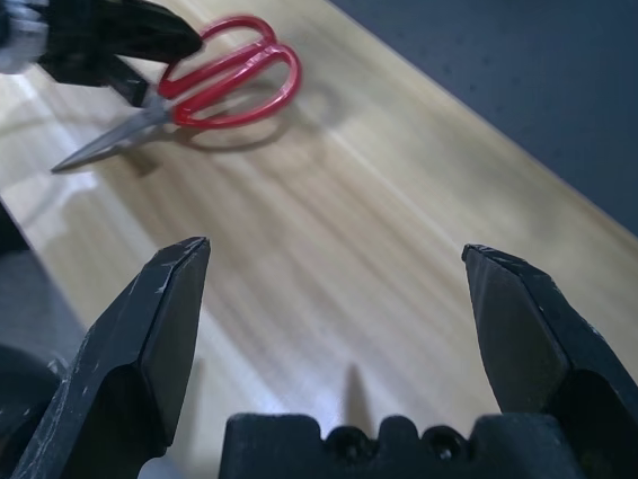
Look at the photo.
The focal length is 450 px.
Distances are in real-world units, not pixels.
Between the spot at x=525, y=197 and the spot at x=430, y=365, the distance is thirteen centimetres.
The z-distance from the camera to the spot at x=591, y=94 is twenty-six centimetres.
In the real scene, the spot at x=379, y=259 and the spot at x=87, y=98 are separated by twenty-three centimetres, point to point.
The 3D distance between the spot at x=567, y=244 and the spot at x=79, y=469 comes to twenty-eight centimetres.
The image puts the spot at x=79, y=469 at a depth of seven centimetres.
Along the optical axis, the spot at x=567, y=244 is offset behind the spot at x=430, y=365 by four centimetres.
